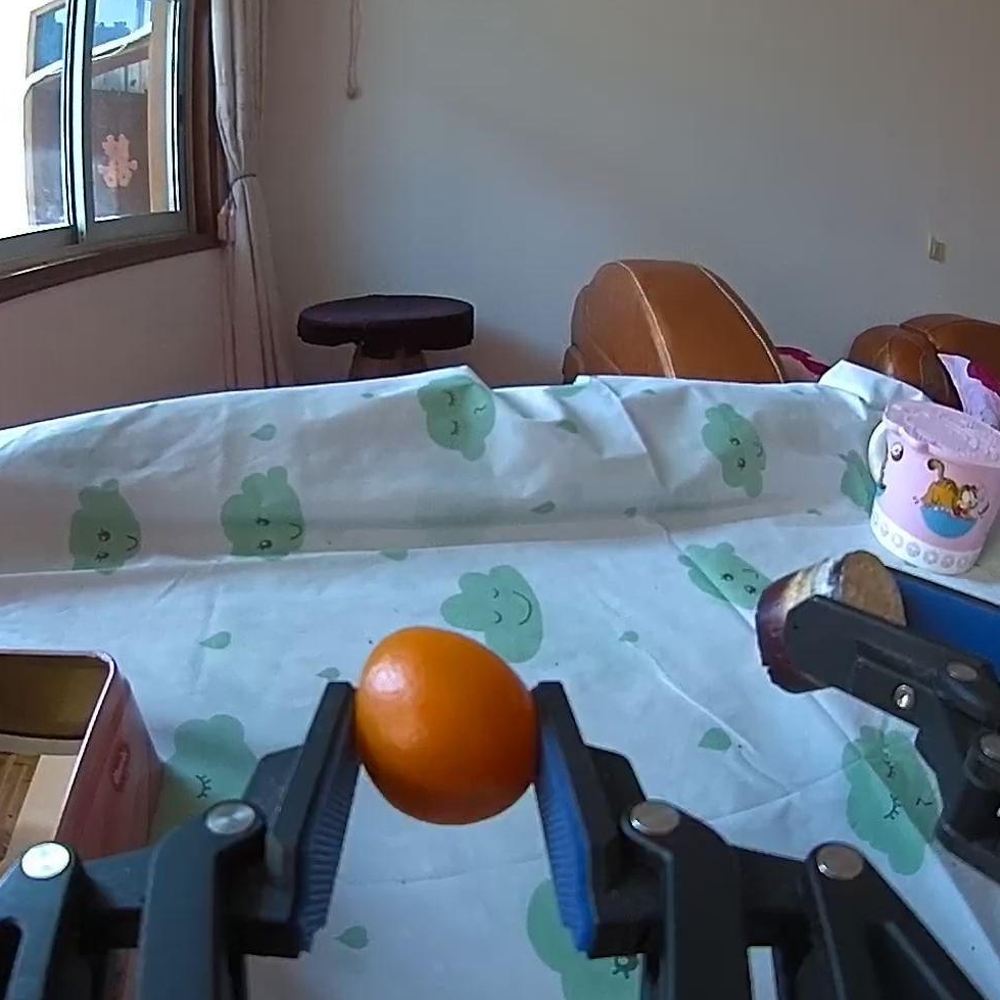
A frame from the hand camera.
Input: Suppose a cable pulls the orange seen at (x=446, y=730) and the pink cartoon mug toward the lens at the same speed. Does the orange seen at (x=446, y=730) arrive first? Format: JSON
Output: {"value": "yes"}
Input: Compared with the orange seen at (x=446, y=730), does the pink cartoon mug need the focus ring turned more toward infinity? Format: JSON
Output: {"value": "yes"}
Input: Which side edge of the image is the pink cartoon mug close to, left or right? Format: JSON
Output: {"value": "right"}
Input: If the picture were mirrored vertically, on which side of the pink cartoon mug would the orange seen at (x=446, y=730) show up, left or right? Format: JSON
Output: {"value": "left"}
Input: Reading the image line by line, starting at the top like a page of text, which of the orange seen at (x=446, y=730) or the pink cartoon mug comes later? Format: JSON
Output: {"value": "the orange"}
